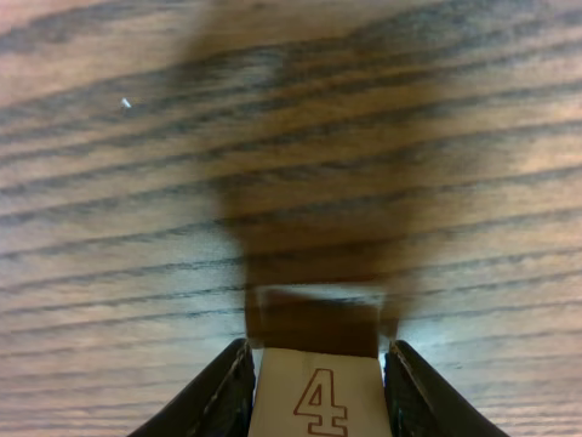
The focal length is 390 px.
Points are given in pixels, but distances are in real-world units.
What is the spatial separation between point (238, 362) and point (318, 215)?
0.114ft

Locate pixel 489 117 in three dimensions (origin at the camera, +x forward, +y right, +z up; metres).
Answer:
(0.073, 0.038, 0.020)

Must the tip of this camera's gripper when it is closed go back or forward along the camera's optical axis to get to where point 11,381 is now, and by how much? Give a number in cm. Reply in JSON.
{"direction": "forward", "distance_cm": 2.3}

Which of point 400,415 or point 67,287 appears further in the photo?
point 67,287

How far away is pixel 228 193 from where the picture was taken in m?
0.085

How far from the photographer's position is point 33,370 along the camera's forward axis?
0.376 ft

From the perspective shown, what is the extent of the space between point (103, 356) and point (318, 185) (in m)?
0.077

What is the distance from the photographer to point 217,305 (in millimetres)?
99

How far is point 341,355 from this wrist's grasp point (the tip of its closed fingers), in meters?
0.010

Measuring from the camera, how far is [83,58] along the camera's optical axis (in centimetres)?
7.6

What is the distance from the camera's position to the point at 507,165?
77 mm

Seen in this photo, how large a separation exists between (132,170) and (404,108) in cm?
5.7

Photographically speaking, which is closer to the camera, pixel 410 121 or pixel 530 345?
pixel 410 121

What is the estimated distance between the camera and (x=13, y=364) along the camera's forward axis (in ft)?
0.375

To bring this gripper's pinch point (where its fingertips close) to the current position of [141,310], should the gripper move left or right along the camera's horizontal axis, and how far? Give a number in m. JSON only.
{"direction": "left", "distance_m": 0.044}

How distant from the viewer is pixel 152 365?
0.110m

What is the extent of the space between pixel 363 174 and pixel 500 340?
0.058 metres

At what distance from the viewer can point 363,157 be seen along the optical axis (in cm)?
7.9

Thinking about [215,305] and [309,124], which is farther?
[215,305]

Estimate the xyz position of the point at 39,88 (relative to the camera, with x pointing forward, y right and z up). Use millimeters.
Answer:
(79, -49, 25)

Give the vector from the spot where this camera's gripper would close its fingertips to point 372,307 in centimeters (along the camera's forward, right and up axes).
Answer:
(0.1, 1.4, 1.3)

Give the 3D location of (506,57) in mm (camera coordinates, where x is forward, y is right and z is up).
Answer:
(68, 39, 29)

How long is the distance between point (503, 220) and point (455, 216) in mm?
11

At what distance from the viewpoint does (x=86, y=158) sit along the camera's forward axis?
0.085m

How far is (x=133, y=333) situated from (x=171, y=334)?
0.010 m
